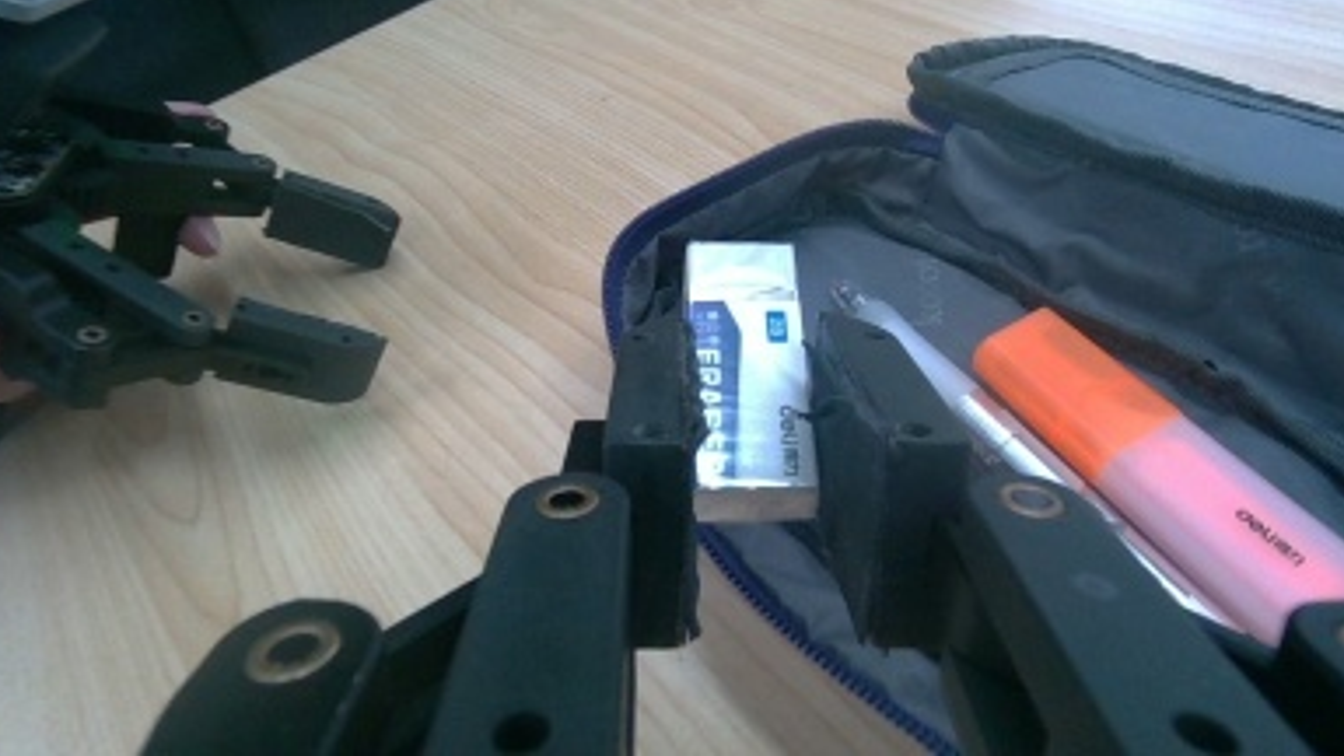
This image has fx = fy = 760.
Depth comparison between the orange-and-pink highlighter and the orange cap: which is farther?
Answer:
orange cap
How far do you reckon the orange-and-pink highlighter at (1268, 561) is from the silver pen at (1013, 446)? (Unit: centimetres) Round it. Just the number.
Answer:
5
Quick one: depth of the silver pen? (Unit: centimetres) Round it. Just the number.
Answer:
17
